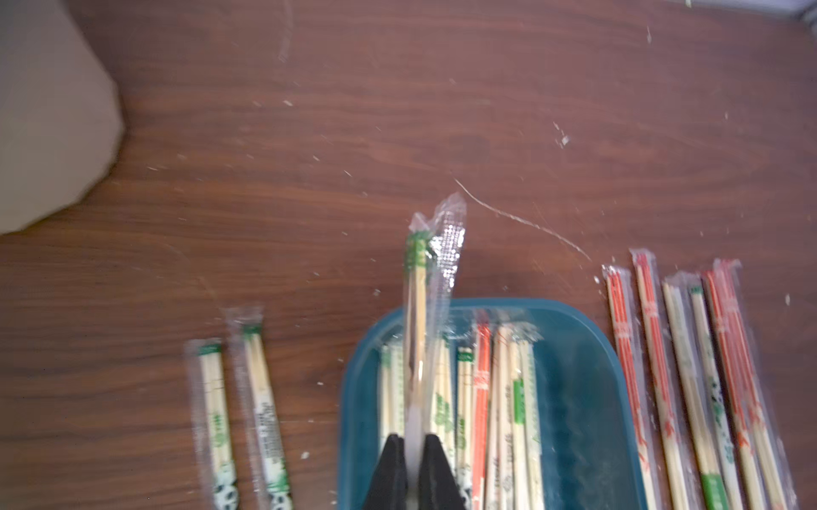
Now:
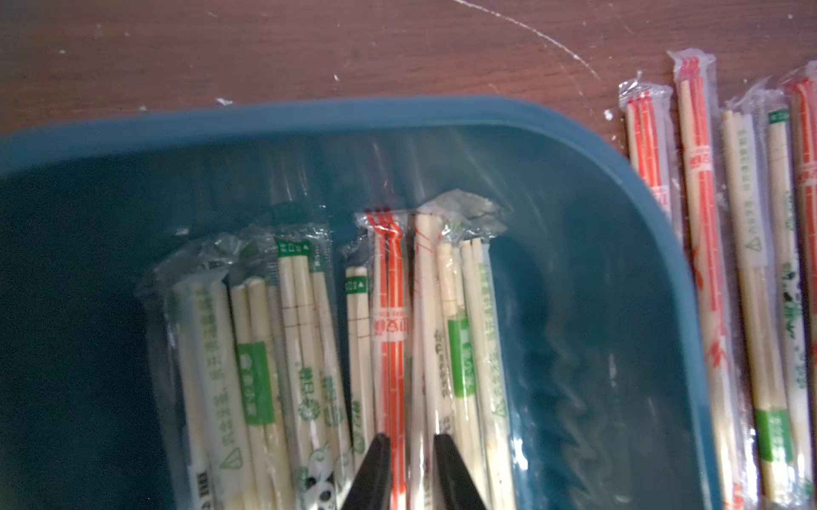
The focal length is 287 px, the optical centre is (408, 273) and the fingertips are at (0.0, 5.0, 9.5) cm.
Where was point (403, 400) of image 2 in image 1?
[486, 422]
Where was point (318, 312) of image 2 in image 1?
[446, 368]
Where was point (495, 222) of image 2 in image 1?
[537, 334]
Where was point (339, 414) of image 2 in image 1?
[451, 425]
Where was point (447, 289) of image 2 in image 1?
[513, 365]
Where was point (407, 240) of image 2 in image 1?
[492, 338]
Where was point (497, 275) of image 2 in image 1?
[537, 361]
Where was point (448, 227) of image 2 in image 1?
[515, 334]
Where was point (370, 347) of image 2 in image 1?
[471, 390]
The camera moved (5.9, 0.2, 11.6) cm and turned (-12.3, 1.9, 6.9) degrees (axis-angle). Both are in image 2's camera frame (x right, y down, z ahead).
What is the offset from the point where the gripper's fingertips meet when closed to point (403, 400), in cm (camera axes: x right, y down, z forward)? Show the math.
Same point in image 1: (486, 422)
Lens distortion: small
With the camera's turn undone = (486, 422) rotated by (12.3, -1.9, -6.9) degrees = (483, 341)
Parallax in x = 483 - 403 = 80 px
Pixels from centre = 483 - 408 = 75 px
Depth = (focal length · move right - pixels from centre · move ahead) / parallax = (287 · 5.9 - 75 · 11.6) / 80 = (1693.3 - 870) / 80 = 823.3 / 80 = 10.3 cm
Right of the camera ≈ -0.2 cm
Down from the camera ≈ 4.2 cm
Offset = (right, down, depth) - fingertips = (-0.2, 4.2, 10.3) - (0.0, 5.0, 9.5) = (-0.2, -0.8, 0.8) cm
Would the fingertips close on that exact spot? maybe
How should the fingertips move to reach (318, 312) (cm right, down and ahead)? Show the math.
Same point in image 1: (446, 368)
Lens distortion: small
With the camera's turn undone = (446, 368) rotated by (12.3, -1.9, -6.9) degrees = (442, 299)
Parallax in x = 442 - 318 = 124 px
Pixels from centre = 442 - 408 = 34 px
Depth = (focal length · move right - pixels from centre · move ahead) / parallax = (287 · 5.9 - 34 · 11.6) / 124 = (1693.3 - 394.4) / 124 = 1298.9 / 124 = 10.5 cm
Right of the camera = (x - centre x) · depth / focal length = (318 - 408) · 10.5 / 287 = -3.3 cm
Down from the camera = (y - centre y) · depth / focal length = (312 - 273) · 10.5 / 287 = 1.4 cm
Offset = (right, down, depth) - fingertips = (-3.3, 1.4, 10.5) - (0.0, 5.0, 9.5) = (-3.3, -3.6, 1.0) cm
Would the fingertips close on that exact spot? no
